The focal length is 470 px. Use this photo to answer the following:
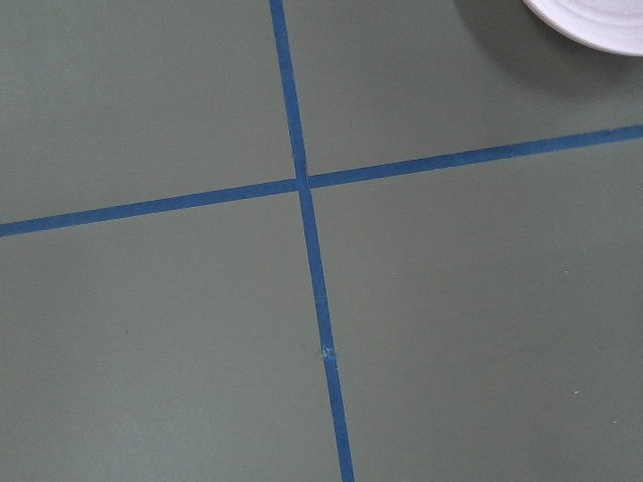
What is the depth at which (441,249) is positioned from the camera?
35.9 centimetres

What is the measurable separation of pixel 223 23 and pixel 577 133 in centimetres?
28.0

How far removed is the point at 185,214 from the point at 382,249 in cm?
15.7

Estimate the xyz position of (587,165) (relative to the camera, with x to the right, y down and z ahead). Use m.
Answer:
(0.198, -0.059, 0.349)

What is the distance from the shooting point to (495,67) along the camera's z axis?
1.144 ft

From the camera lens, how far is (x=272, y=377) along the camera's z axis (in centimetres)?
37.3

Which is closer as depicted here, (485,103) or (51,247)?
(485,103)

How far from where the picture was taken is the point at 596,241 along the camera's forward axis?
0.35 meters

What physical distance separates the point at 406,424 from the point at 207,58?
32.5 centimetres

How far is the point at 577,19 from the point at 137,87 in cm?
32.8

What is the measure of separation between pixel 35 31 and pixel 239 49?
164mm

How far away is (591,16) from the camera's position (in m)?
0.33

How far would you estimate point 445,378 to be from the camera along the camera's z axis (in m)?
0.36

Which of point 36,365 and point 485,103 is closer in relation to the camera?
point 485,103

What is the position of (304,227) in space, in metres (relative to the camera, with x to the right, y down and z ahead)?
(-0.013, -0.013, 0.364)

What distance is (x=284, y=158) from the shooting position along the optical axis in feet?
1.19

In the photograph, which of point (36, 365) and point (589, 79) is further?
point (36, 365)

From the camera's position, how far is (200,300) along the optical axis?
1.222ft

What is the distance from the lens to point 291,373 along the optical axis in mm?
372

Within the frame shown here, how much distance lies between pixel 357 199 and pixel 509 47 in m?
0.16

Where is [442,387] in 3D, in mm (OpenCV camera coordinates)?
(94, 112, 366)
